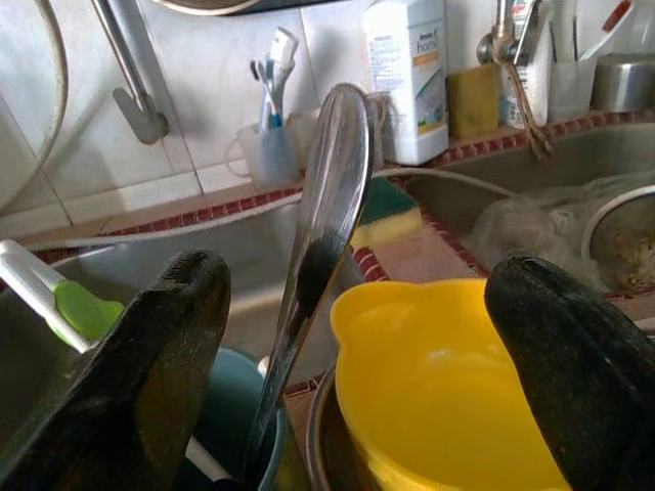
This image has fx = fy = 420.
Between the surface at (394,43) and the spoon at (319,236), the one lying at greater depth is the surface at (394,43).
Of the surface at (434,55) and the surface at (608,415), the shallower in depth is the surface at (608,415).
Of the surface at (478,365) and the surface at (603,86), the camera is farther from the surface at (603,86).
